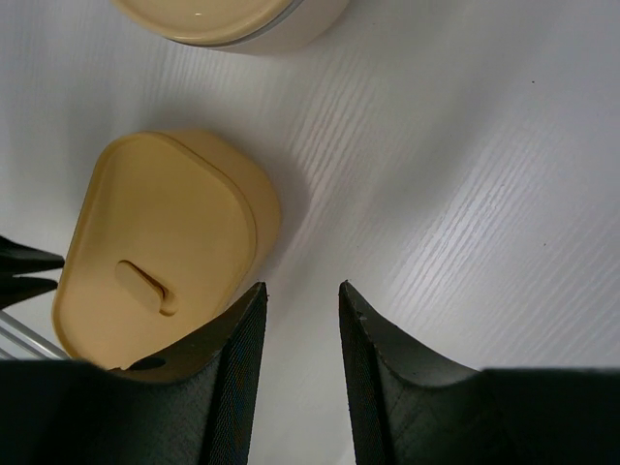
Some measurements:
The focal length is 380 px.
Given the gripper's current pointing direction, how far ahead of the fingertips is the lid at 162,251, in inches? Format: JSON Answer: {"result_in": 2}
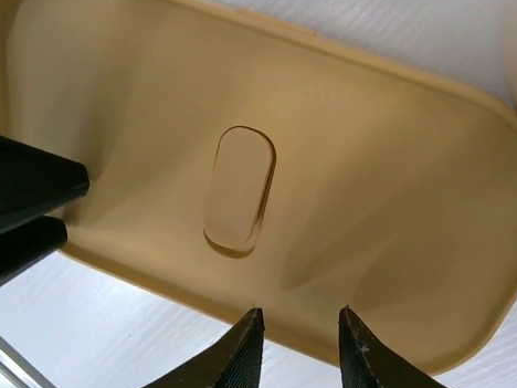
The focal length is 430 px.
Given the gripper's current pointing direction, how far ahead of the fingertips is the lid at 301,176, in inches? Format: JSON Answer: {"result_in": 1}
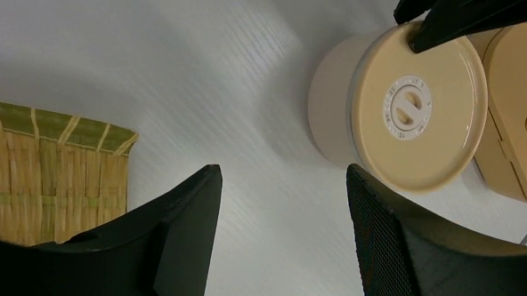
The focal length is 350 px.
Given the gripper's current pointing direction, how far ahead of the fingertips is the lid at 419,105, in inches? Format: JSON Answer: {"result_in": 3}
